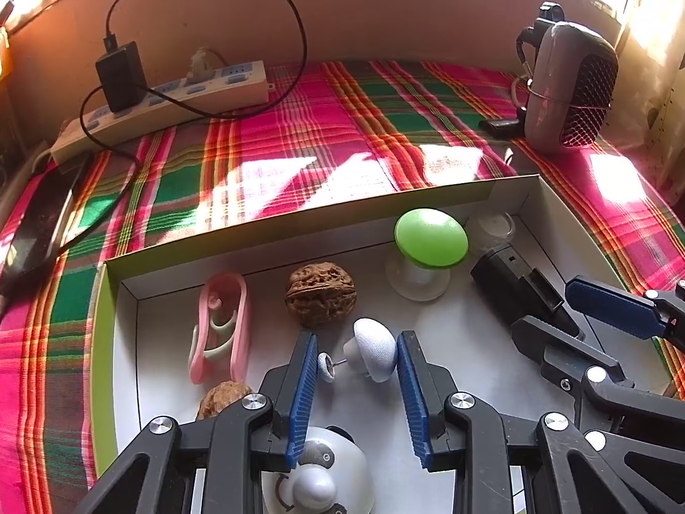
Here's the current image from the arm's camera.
If I put my fingers on the right side of the walnut, from the camera's view, are they between the walnut and the green mushroom lamp?
A: yes
B: no
A

Which way does the green mushroom lamp slide in the picture if it's pulled toward the panda ball, right or left?
A: right
B: left
B

